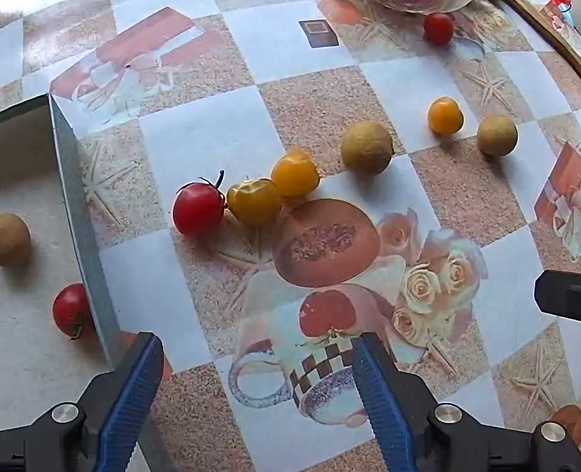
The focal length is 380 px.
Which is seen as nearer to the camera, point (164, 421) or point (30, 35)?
point (164, 421)

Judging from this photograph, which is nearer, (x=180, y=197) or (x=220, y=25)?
(x=180, y=197)

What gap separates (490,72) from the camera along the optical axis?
23.6 centimetres

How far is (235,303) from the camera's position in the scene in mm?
165

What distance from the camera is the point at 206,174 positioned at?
0.178 meters

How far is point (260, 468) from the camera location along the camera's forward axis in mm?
147

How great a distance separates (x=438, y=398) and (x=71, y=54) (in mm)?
286

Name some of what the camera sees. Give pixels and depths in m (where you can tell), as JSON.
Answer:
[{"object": "shallow white tray", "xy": [76, 190]}, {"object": "brown fruit", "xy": [366, 146], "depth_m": 0.170}]

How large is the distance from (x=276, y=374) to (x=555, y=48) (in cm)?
38.4

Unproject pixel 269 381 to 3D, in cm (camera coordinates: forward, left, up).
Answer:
(15.8, 0.9, -6.5)

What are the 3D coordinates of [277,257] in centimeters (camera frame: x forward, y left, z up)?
(17.3, 0.6, -1.0)

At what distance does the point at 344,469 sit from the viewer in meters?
0.152

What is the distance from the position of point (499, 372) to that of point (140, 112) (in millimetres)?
242

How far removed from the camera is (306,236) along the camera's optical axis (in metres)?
0.178

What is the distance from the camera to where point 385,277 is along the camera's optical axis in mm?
180

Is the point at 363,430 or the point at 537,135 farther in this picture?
the point at 537,135

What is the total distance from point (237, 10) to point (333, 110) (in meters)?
0.095

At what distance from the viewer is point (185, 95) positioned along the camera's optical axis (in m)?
0.188
